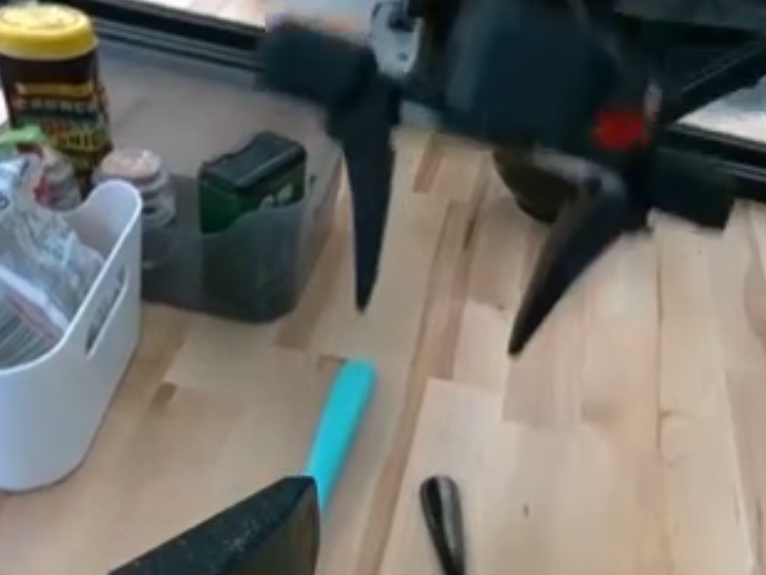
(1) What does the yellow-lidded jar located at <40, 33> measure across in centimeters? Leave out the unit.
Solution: 5
